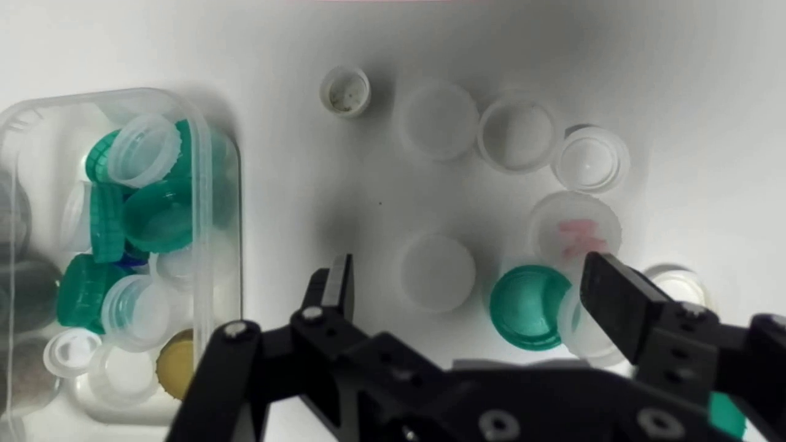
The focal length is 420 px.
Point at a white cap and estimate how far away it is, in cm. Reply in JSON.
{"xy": [143, 154], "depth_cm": 21.9}
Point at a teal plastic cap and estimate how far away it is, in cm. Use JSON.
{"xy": [530, 289], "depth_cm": 20.2}
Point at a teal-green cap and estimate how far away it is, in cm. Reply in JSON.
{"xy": [107, 238], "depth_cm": 20.0}
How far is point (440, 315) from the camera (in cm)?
21.5
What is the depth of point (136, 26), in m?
0.253
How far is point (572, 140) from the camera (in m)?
0.207
